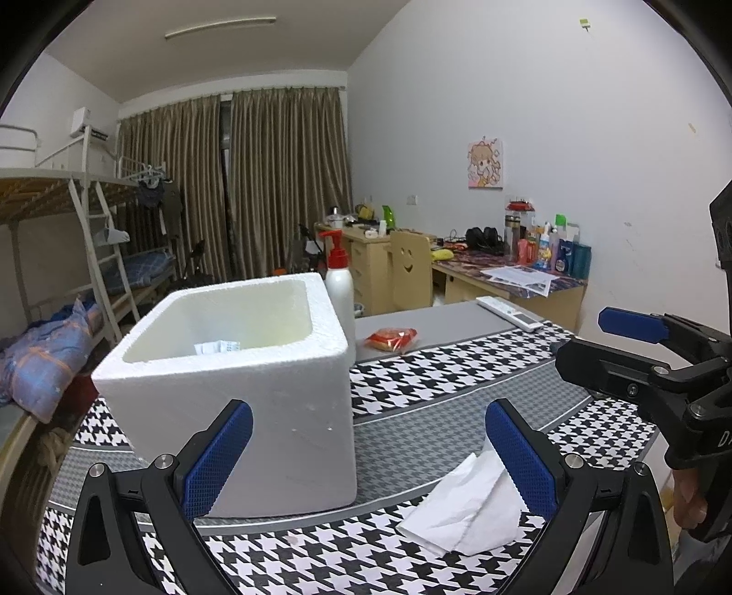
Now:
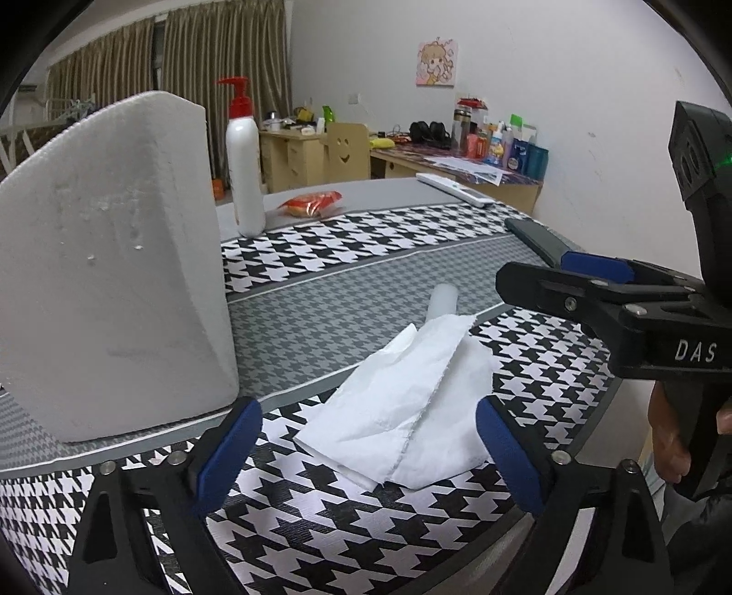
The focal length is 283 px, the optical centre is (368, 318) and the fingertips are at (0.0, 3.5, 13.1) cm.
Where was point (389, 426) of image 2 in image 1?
[457, 520]
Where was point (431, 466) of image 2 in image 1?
[479, 543]
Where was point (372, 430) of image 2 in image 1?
[447, 522]
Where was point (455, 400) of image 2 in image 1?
[497, 505]
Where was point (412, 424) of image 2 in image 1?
[470, 518]
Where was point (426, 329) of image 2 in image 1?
[482, 460]
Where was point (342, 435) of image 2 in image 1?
[429, 525]
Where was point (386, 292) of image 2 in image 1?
[455, 426]
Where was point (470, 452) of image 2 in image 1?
[504, 535]
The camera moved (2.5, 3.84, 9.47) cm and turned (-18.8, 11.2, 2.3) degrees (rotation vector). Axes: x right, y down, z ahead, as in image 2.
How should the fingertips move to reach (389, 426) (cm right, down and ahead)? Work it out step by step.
In image 1: (457, 520)
Lens distortion: too large to triangulate
Estimated depth ~ 11.8 cm
Right of the camera ~ 0.9 cm
Down from the camera ~ 4.8 cm
From the fingertips = (right, down, depth) - fingertips = (0.9, 4.8, 11.8) - (0.0, 3.5, 13.1) = (0.9, 1.3, -1.3) cm
Between the fingers? yes
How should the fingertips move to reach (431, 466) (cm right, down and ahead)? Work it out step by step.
In image 1: (479, 543)
Lens distortion: too large to triangulate
Estimated depth ~ 11.9 cm
Right of the camera ~ 3.0 cm
Down from the camera ~ 7.1 cm
From the fingertips = (right, down, depth) - fingertips = (3.0, 7.1, 11.9) - (0.0, 3.5, 13.1) = (3.0, 3.6, -1.2) cm
Between the fingers? no
